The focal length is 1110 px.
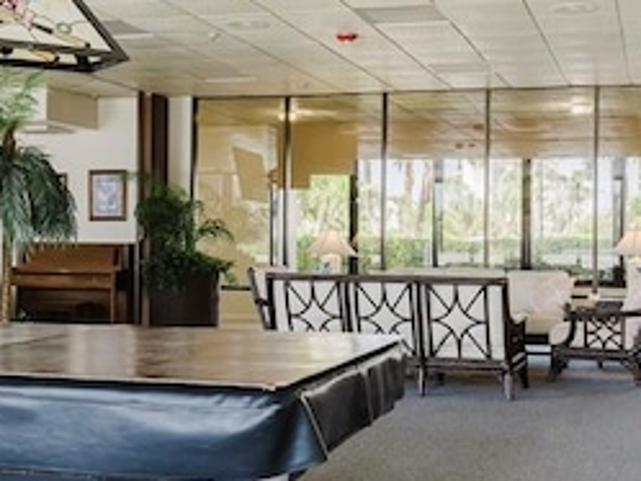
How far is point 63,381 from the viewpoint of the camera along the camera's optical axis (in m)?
3.10

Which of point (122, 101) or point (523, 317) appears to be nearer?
point (523, 317)

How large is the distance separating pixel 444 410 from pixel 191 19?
3.54 meters

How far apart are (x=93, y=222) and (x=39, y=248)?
2.40 feet

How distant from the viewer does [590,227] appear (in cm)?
1230

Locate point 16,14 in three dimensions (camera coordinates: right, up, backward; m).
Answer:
(-1.17, 0.87, -4.25)

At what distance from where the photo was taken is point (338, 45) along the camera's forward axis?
31.7 ft

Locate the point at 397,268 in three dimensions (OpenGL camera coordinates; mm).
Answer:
(894, -327, -12847)

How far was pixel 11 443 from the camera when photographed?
10.2 feet

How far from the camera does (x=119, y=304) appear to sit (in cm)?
1273

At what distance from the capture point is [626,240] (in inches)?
435

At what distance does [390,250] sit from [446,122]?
1.63 meters

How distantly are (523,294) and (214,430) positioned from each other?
866cm

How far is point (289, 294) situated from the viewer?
874cm

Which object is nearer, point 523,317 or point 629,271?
point 523,317

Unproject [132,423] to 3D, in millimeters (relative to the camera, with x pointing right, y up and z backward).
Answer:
(-510, -495, -3005)

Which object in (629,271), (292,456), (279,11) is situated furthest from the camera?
(629,271)

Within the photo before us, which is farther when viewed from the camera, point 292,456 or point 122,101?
point 122,101

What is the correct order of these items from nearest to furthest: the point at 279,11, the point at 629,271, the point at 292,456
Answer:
the point at 292,456
the point at 279,11
the point at 629,271

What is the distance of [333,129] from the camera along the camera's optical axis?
13.2 meters

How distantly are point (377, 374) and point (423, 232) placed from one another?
30.2 feet

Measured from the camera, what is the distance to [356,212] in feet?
43.0

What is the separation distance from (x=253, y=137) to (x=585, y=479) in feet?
27.9
